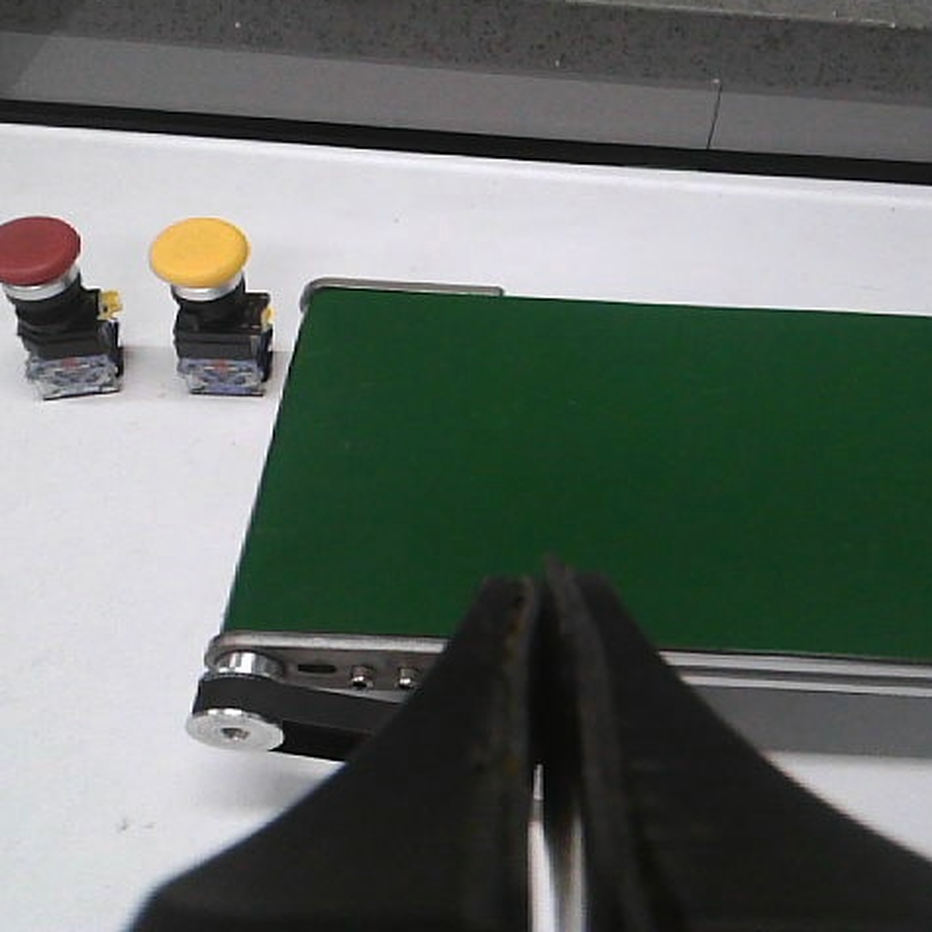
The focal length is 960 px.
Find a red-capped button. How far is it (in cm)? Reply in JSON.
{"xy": [30, 250], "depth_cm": 37.7}
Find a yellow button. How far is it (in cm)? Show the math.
Location: (195, 254)
Endpoints: (152, 253), (248, 253)
Apparent size = 248 - 152 = 96 px
Actual size ≈ 3.7 cm
Distance from the camera = focal length · actual size / apparent size = 960 · 3.7 / 96 = 37.0 cm
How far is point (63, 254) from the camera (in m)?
0.38
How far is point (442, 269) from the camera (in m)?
0.49
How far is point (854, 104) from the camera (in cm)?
52.3
